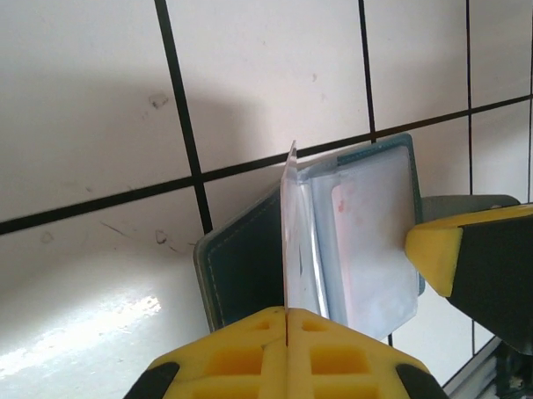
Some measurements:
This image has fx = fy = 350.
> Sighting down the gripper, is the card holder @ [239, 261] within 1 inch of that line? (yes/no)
Yes
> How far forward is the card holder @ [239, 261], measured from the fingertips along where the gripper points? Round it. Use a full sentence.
The approach depth from the fingertips to the card holder @ [239, 261] is about 1 inch.
